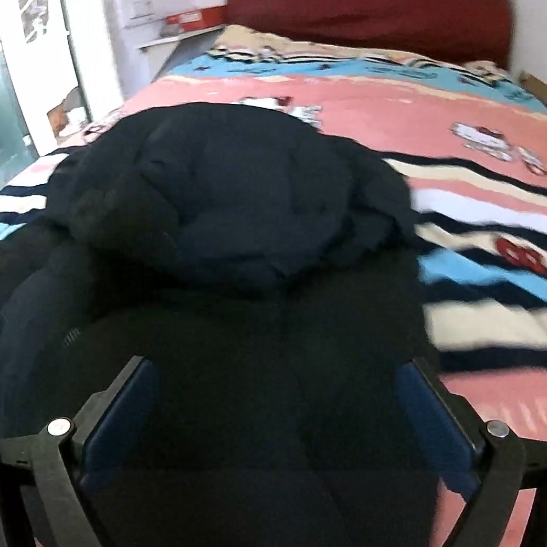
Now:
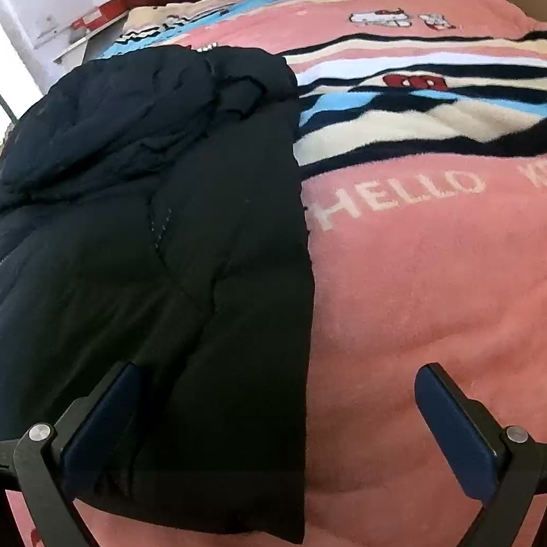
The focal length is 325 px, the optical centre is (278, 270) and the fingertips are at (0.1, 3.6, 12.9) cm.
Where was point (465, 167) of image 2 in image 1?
out of view
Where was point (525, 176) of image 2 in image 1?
out of view
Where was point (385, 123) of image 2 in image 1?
[500, 322]
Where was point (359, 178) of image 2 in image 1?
[477, 390]
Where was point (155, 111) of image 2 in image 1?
[296, 235]
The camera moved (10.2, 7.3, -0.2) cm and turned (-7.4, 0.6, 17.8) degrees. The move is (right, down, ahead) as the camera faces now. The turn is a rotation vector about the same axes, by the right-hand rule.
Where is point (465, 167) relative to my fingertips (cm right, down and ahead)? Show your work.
Match in image 1: out of view, so can't triangulate
Estimated depth ~ 17.7 cm
Right of the camera ~ 12.0 cm
Down from the camera ~ -6.6 cm
From the fingertips = (right, down, depth) - fingertips = (12.0, -6.6, 17.7) - (0.1, 3.6, 12.9) = (11.9, -10.2, 4.8) cm
Between the fingers? no
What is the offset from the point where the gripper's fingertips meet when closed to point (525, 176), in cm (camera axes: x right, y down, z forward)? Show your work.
Match in image 1: out of view, so can't triangulate
Estimated depth ~ 16.7 cm
Right of the camera ~ 16.8 cm
Down from the camera ~ -6.4 cm
From the fingertips = (right, down, depth) - fingertips = (16.8, -6.4, 16.7) - (0.1, 3.6, 12.9) = (16.7, -10.0, 3.8) cm
Between the fingers? no
